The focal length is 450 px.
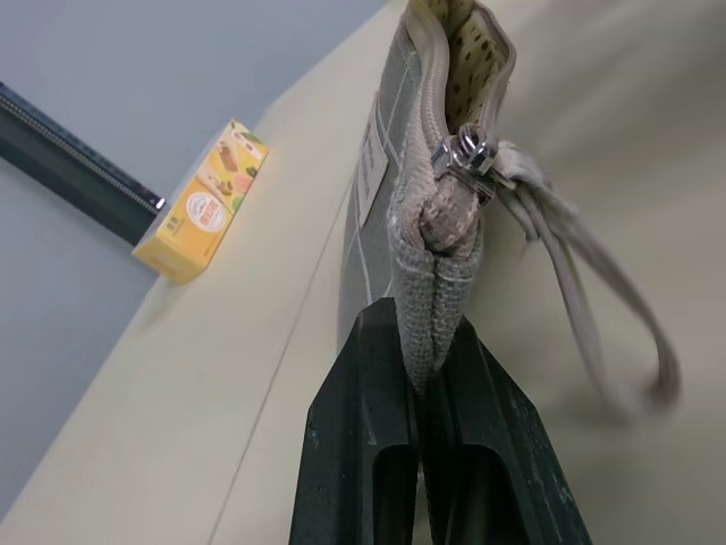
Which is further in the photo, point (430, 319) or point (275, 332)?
point (275, 332)

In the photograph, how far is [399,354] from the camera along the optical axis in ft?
0.228

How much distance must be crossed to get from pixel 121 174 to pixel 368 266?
83.1cm

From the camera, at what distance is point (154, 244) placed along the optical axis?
0.439 meters

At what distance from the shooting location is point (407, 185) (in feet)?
0.227

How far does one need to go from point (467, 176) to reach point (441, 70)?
3.8cm

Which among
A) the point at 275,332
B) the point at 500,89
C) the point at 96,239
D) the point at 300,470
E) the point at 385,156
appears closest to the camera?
the point at 300,470

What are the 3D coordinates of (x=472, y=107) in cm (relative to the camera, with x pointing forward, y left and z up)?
(9.4, -2.3, 3.5)

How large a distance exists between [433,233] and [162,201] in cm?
90.7

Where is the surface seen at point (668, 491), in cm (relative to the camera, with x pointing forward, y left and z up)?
(8.8, -6.1, -4.3)

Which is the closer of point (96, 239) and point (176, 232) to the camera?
point (176, 232)

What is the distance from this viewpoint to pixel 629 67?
178 mm

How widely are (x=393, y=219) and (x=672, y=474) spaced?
0.257ft

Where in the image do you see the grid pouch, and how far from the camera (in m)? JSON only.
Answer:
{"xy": [427, 147], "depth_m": 0.074}

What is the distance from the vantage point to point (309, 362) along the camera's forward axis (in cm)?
21.8

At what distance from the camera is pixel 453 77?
0.328 feet

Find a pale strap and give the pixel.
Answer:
(590,307)

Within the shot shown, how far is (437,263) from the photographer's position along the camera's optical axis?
2.47 inches

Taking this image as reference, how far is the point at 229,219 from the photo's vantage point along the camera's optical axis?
49.6cm
